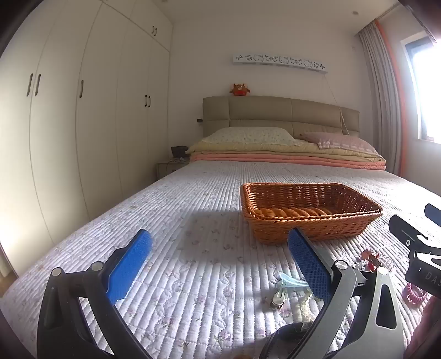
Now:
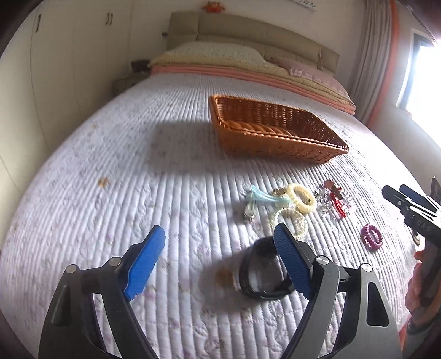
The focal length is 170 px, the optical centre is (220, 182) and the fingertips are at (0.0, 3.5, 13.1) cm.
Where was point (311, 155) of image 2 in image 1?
[345, 229]
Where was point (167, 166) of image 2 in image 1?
[199, 255]
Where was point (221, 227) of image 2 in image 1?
[247, 315]
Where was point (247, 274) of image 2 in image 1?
[266, 358]
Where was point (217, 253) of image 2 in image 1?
[238, 339]
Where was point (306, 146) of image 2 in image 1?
[338, 222]
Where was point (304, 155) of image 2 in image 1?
[338, 231]
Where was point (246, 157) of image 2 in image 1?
[279, 244]
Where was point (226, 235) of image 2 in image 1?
[251, 323]
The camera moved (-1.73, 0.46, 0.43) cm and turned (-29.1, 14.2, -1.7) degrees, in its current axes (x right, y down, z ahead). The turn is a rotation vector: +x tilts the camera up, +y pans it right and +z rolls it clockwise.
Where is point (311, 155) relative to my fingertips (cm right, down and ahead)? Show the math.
Match in image 1: (345, 229)
Lens distortion: too large to triangulate
Estimated depth ≈ 28.6 cm
Right of the camera ≈ 17.2 cm
Down from the camera ≈ -5.1 cm
Offset = (right, down, depth) - fingertips = (17.2, -5.1, 28.6) - (0.0, 3.5, 13.1) = (17.2, -8.6, 15.5) cm
If I closed now, would that point be between the fingertips? no
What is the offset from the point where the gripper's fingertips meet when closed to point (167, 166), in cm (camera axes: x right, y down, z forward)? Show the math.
Match in image 1: (199, 255)
Lens distortion: small
Without the rotation = (199, 255) rotated by (29.1, -14.2, 1.7) degrees = (156, 164)
Parallax in x = 156 - 167 = -11 px
Pixels from centre = 156 - 220 = -64 px
Depth = (focal length * move right - pixels from centre * move ahead) / parallax = (170 * (-1.73) - (-64) * 0.43) / (-11) = (-294.1 - (-27.52)) / (-11) = -266.58 / (-11) = 24.2 cm
Right of the camera ≈ -7.8 cm
Down from the camera ≈ -2.3 cm
Offset = (right, down, depth) - fingertips = (-7.8, -2.3, 24.2) - (0.0, 3.5, 13.1) = (-7.8, -5.8, 11.1) cm
If I closed now, would that point be between the fingertips? no
